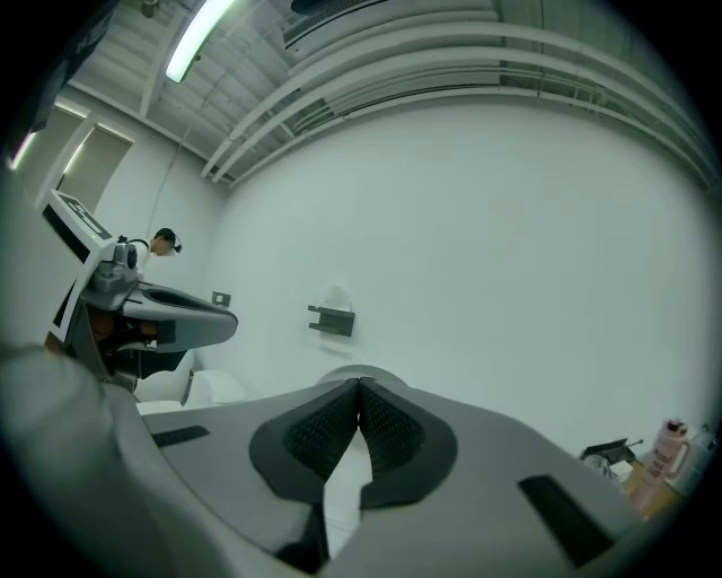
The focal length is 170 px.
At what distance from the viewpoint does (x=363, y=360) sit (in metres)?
0.626

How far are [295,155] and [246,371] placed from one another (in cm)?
185.1

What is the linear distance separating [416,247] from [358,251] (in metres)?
0.256

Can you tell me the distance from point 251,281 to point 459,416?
4.345 feet

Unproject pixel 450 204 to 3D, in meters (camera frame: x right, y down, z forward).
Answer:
(0.368, -0.351, 0.609)

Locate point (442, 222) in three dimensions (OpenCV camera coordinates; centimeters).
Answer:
(32.4, -26.7, 61.0)

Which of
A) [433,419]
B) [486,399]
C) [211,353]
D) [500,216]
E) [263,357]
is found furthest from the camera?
[211,353]

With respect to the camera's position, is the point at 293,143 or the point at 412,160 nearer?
the point at 412,160

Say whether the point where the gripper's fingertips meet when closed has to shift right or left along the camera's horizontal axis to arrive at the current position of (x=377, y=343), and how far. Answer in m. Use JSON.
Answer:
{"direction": "right", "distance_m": 0.069}

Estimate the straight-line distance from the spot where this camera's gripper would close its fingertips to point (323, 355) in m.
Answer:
0.663

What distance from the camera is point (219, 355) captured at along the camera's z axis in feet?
3.736

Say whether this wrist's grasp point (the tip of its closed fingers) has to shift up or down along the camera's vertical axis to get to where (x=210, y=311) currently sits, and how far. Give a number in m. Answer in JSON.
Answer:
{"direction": "up", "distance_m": 0.034}

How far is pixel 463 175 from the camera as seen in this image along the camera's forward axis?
1.991ft

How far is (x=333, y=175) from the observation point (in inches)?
37.77

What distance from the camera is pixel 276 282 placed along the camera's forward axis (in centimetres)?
95.0

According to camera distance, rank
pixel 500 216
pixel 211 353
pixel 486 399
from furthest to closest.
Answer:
pixel 211 353, pixel 500 216, pixel 486 399

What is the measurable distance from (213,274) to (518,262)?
2.378 meters

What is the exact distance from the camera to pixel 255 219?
129.4 cm

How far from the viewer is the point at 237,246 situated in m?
1.341

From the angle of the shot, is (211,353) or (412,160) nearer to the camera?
(412,160)

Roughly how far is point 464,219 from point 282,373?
1.091 m

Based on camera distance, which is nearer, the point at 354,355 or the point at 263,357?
the point at 354,355

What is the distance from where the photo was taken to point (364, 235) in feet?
2.461

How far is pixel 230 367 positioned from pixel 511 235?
5.858 ft

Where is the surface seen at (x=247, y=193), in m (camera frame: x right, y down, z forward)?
(-1.298, -1.114, 1.595)

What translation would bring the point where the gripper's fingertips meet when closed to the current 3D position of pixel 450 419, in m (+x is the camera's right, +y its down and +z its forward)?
(0.047, 0.004, -0.047)

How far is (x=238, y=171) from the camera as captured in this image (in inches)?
71.34
